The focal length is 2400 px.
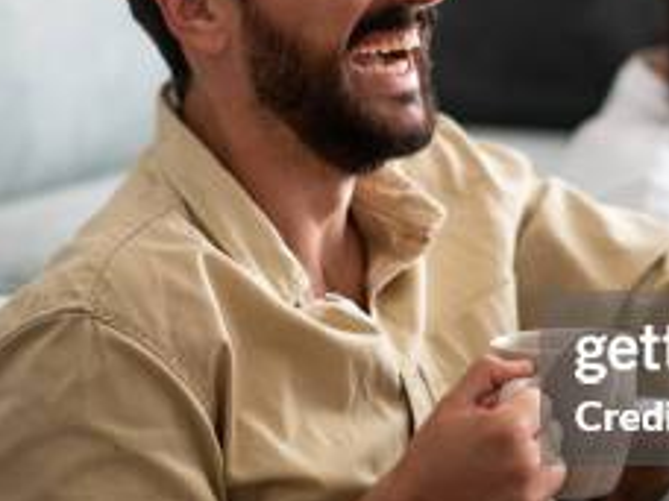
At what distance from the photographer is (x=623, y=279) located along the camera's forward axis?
187 centimetres

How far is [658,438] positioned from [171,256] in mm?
380

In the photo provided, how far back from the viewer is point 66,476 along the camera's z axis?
4.96ft

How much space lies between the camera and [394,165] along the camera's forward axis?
181 centimetres

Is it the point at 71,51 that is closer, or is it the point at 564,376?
the point at 564,376

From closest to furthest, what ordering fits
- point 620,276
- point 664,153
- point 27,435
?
point 27,435 → point 620,276 → point 664,153

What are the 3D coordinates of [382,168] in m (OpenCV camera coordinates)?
(0.04, -0.06, 1.78)

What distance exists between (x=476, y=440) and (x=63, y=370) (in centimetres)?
27

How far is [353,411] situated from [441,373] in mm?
125

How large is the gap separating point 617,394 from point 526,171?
38 cm

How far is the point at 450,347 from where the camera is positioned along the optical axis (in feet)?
5.79

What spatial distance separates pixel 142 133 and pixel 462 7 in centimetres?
44

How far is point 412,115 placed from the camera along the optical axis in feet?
5.57

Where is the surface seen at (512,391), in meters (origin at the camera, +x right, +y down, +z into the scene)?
(0.11, 0.09, 1.53)

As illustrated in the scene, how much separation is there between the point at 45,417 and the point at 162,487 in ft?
0.29

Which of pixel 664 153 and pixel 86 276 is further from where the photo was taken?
pixel 664 153

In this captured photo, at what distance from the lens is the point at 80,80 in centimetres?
265

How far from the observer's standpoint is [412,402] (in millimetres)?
1684

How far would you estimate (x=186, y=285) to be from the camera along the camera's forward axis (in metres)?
1.58

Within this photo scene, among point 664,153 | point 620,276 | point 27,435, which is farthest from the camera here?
point 664,153

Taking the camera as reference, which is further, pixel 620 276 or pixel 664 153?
pixel 664 153

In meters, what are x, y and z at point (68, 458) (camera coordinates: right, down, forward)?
(-0.17, 0.13, 1.51)

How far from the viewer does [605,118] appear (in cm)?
249
